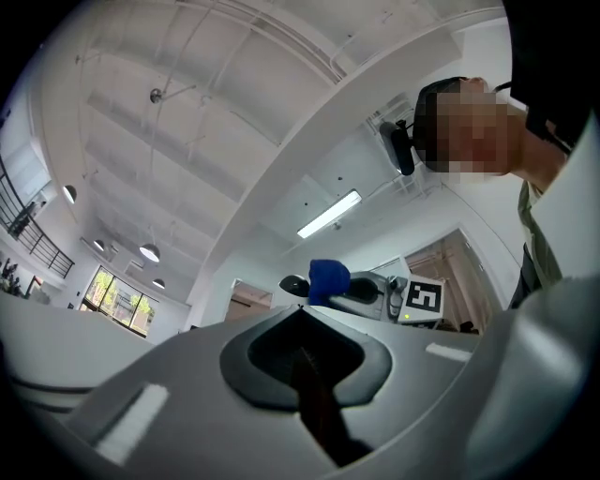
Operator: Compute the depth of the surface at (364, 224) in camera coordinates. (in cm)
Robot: 279.2 centimetres.
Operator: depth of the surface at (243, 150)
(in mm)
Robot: 1794 millimetres.
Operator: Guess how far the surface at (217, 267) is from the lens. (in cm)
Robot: 199.1 centimetres.
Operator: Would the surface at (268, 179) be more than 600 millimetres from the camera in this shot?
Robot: Yes.
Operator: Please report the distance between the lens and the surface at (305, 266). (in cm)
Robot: 346.2 centimetres.
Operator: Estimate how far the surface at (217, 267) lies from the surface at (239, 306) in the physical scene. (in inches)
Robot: 94.7 inches.
